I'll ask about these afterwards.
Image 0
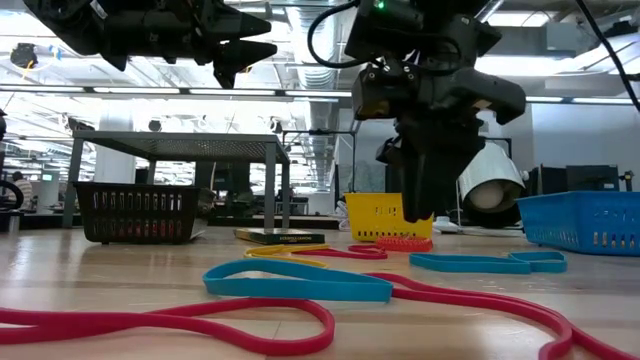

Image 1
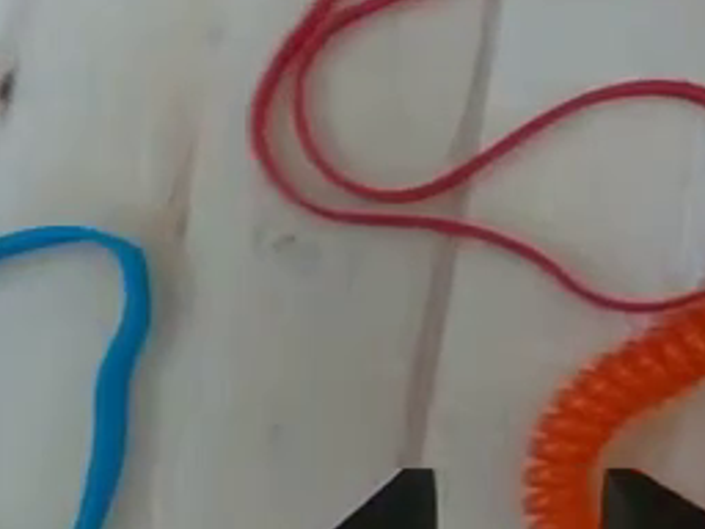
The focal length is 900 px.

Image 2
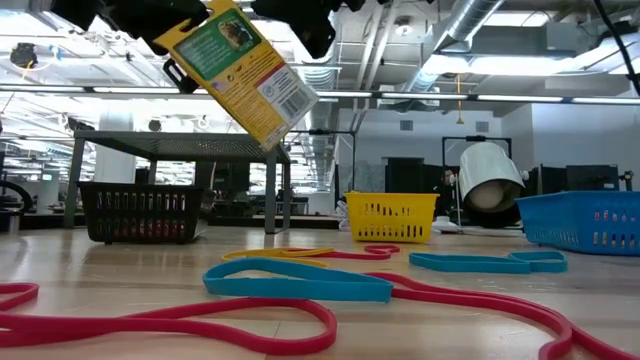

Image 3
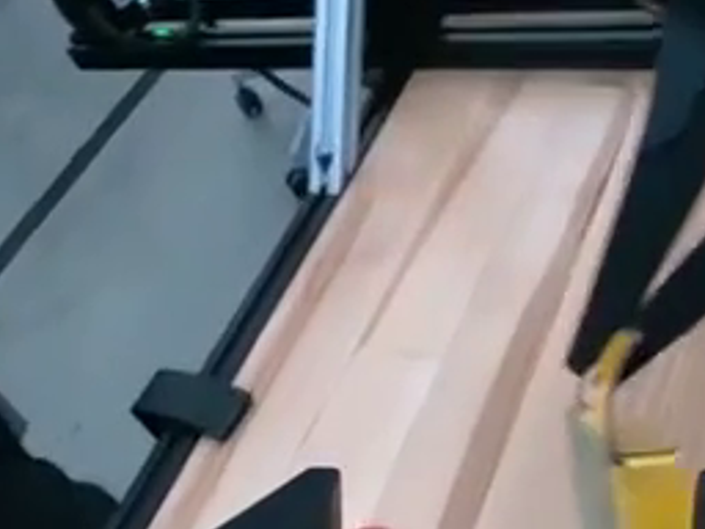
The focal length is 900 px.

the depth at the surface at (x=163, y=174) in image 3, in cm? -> The camera is 219.3 cm from the surface at (x=163, y=174) in image 3.
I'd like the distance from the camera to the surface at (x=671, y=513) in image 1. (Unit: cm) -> 8.6 cm or so.
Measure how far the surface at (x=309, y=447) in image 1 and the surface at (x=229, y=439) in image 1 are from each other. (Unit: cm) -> ~1.3 cm
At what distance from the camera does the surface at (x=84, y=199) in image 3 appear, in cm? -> Roughly 224.4 cm.
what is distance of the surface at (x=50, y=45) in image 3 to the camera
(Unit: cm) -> The depth is 289.3 cm.
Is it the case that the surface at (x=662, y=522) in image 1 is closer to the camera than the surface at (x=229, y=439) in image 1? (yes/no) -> Yes.
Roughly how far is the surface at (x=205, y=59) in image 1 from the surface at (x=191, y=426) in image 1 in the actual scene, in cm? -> Best guess: 5.8 cm.
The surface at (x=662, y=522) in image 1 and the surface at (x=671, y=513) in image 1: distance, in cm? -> About 0.3 cm.
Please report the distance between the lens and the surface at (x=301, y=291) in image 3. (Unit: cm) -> Depth: 46.0 cm.
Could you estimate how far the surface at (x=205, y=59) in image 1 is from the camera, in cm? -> I'd estimate 14.5 cm.
